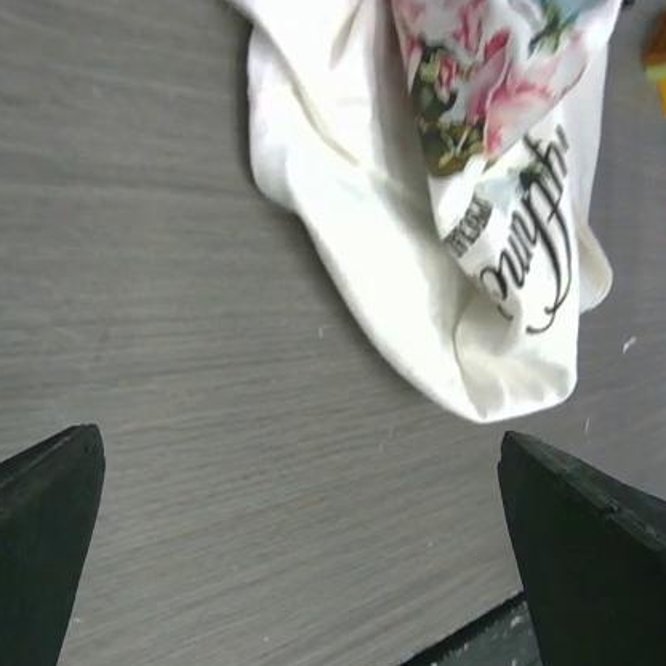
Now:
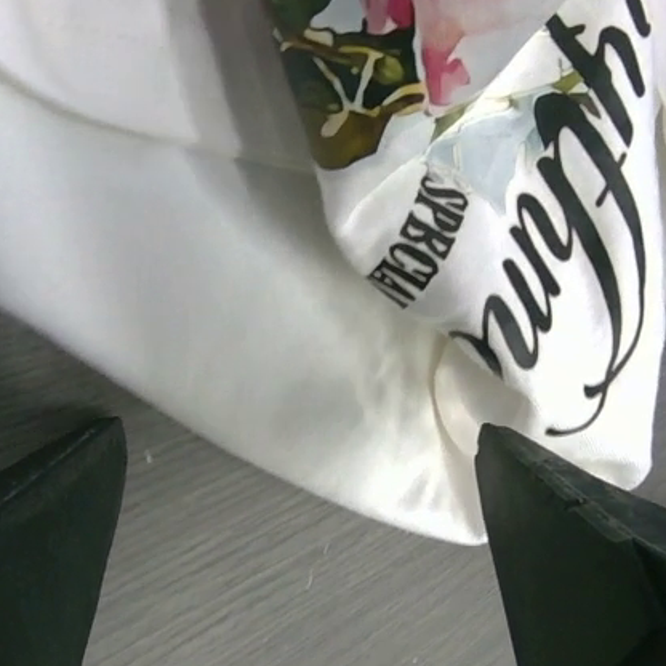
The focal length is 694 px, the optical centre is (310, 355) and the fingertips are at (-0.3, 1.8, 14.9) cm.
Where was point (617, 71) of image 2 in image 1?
[554, 163]
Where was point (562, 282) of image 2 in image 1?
[533, 253]
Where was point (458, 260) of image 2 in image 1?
[489, 232]
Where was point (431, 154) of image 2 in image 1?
[476, 185]
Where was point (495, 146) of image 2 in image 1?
[502, 189]
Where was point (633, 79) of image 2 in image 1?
[561, 168]
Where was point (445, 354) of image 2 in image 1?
[468, 307]
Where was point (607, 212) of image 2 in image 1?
[552, 225]
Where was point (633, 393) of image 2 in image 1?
[566, 324]
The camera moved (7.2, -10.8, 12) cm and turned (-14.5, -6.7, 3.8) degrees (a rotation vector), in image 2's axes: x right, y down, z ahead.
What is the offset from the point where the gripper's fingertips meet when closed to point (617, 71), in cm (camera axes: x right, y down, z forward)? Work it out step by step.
Same point in image 1: (554, 163)
Lens distortion: small
Corrected for the turn = (554, 163) rotated by (14.5, 6.7, -3.8) degrees = (664, -85)
Shift in y = -85 - 71 = -156 px
Pixels from centre = -85 - 355 = -440 px
Depth = (focal length × move down - pixels from centre × move ahead) / shift = (694 × (-10.8) - (-440) × 12) / (-156) = (-7495.2 - (-5280)) / (-156) = -2215.2 / (-156) = 14.2 cm
Right of the camera = (x - centre x) × depth / focal length = (617 - 310) × 14.2 / 694 = 6.3 cm
Down from the camera = (y - centre y) × depth / focal length = (71 - 355) × 14.2 / 694 = -5.8 cm
From the fingertips = (right, down, depth) - fingertips = (6.3, -5.8, 14.2) - (-0.3, 1.8, 14.9) = (6.6, -7.6, -0.7) cm
Is that point where the fingertips would close? no
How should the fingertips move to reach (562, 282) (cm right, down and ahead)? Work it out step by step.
Same point in image 1: (533, 253)
Lens distortion: small
Corrected for the turn = (533, 253) rotated by (14.5, 6.7, -3.8) degrees = (634, 32)
Shift in y = 32 - 282 = -250 px
Pixels from centre = 32 - 355 = -323 px
Depth = (focal length × move down - pixels from centre × move ahead) / shift = (694 × (-10.8) - (-323) × 12) / (-250) = (-7495.2 - (-3876)) / (-250) = -3619.2 / (-250) = 14.5 cm
Right of the camera = (x - centre x) × depth / focal length = (562 - 310) × 14.5 / 694 = 5.3 cm
Down from the camera = (y - centre y) × depth / focal length = (282 - 355) × 14.5 / 694 = -1.5 cm
From the fingertips = (right, down, depth) - fingertips = (5.3, -1.5, 14.5) - (-0.3, 1.8, 14.9) = (5.6, -3.3, -0.4) cm
Is that point where the fingertips would close? no
